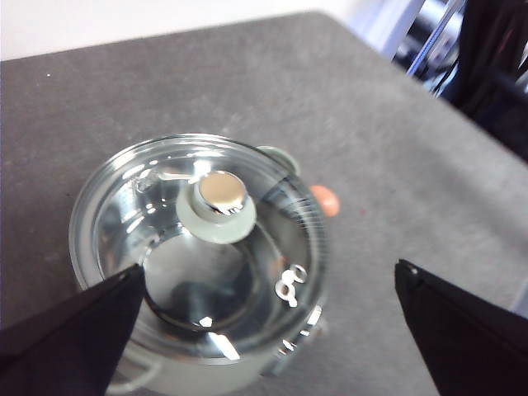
What's the actual width across the lid seen at (148, 247)?
A) 0.23 meters B) 0.49 meters C) 0.11 meters D) 0.05 meters
A) 0.23 meters
Compute the depth of the bench seen at (207, 73) in camera coordinates.
A) 1.35 meters B) 0.71 meters C) 0.38 meters D) 2.55 meters
B) 0.71 meters
Work out how far the pot seen at (247, 374) is from the camera's viewpoint.
A) 0.19 meters B) 0.30 meters C) 0.47 meters D) 0.12 meters
B) 0.30 meters
